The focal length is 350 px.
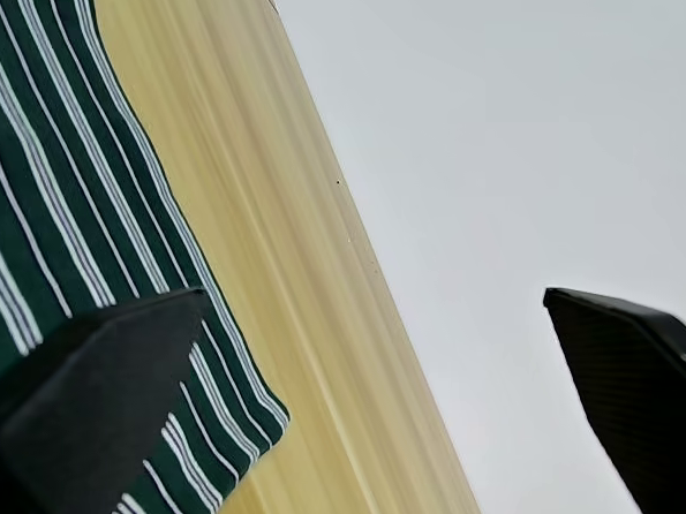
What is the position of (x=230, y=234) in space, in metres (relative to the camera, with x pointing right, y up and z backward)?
(-0.092, 0.018, -0.285)

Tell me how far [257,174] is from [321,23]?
38.0cm

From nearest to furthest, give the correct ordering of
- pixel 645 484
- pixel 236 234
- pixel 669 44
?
pixel 645 484 < pixel 236 234 < pixel 669 44

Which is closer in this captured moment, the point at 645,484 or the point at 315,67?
the point at 645,484

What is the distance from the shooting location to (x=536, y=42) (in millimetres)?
512

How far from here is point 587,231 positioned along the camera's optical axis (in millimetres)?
515

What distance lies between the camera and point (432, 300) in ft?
1.945

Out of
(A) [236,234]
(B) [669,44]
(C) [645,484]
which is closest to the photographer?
(C) [645,484]

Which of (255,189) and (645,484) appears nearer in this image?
(645,484)

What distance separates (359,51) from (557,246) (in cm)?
43.5

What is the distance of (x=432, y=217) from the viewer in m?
0.578

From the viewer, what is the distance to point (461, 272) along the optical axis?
1.885ft

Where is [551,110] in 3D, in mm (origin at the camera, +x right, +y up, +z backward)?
(298, 210, -512)

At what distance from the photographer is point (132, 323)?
66 mm

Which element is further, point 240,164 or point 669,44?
point 669,44

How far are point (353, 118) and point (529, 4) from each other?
0.291m

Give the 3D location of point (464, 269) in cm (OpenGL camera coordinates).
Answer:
(19.8, -2.0, -57.3)

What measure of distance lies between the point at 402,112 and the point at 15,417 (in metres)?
0.600

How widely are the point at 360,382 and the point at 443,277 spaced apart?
26.4 centimetres

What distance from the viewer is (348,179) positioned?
1.994ft

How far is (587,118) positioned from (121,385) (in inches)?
24.47

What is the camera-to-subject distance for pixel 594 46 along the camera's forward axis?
0.493 m

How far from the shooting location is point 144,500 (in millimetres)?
138
